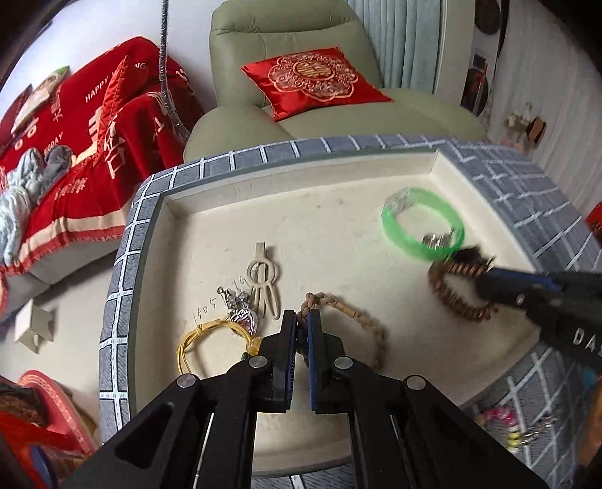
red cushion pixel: 316,81
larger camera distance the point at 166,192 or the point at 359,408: The point at 166,192.
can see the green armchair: 1.
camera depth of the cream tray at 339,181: 215 mm.
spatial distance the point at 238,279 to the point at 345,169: 139 mm.
